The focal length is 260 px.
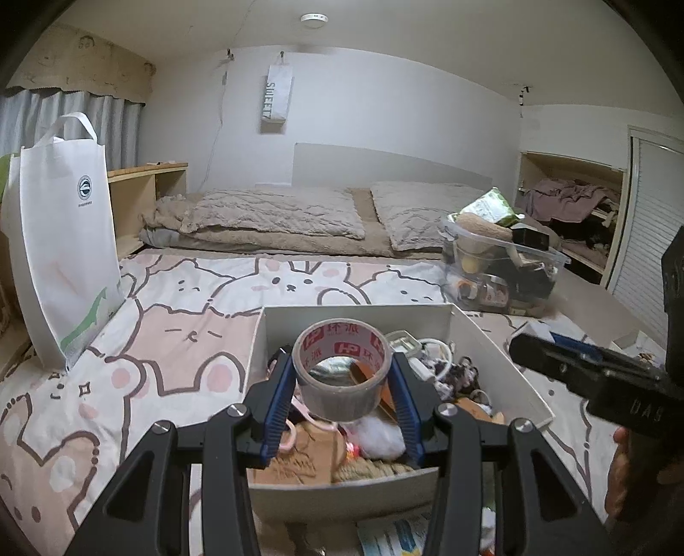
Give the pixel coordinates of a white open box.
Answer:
(505, 354)

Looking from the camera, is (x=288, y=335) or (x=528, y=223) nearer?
(x=288, y=335)

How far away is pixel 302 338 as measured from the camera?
119 millimetres

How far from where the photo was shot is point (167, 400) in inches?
11.75

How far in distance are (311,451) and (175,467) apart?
18.5cm

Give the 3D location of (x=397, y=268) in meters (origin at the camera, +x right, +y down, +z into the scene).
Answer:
(0.181, -0.076, 0.803)

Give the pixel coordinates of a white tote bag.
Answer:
(63, 239)

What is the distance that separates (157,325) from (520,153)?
199.1 cm

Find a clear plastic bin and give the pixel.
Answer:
(500, 264)

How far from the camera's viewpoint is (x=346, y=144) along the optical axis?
1152 millimetres

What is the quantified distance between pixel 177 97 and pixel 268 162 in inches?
26.20

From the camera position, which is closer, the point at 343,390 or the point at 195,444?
the point at 195,444

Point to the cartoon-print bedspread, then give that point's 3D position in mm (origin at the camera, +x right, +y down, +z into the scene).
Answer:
[180, 342], at (-293, 91, 415)

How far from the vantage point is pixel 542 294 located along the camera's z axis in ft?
1.945

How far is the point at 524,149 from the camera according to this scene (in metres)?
1.180

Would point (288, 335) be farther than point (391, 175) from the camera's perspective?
No

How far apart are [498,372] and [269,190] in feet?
3.279

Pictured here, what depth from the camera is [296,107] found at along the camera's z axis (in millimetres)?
1025

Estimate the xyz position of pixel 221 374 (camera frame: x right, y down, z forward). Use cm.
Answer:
(-18.7, 12.9, 37.4)

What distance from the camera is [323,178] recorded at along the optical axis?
3.962 feet

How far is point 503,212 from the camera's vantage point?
54.9 cm
